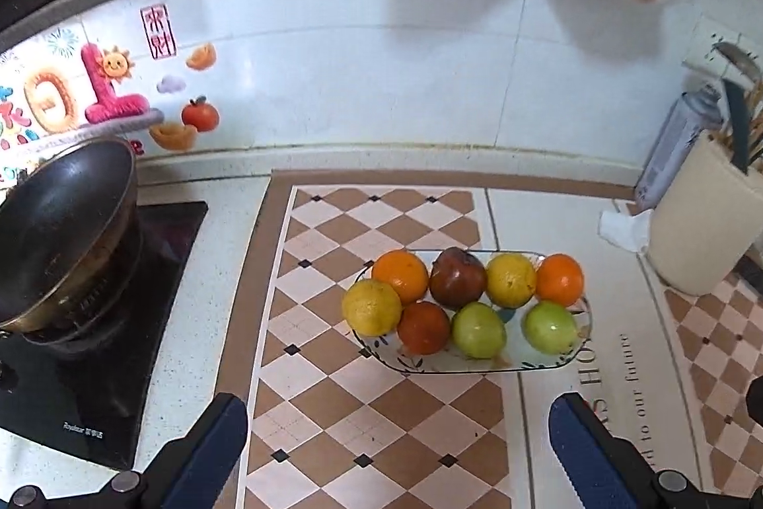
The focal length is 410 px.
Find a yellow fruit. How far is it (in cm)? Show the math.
Position in the image: (368, 302)
Edges: (341, 308), (401, 308)
Apparent size = 401 - 341 = 60 px
Real size ~ 5.8 cm
Distance from the camera = focal length * real size / apparent size = 410 * 5.8 / 60 = 39.6 cm
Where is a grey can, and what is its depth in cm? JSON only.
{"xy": [695, 112], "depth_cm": 41.8}
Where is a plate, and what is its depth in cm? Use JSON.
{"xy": [519, 356], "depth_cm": 42.4}
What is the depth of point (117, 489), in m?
0.063
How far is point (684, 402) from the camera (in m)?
0.396
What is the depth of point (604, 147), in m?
0.574
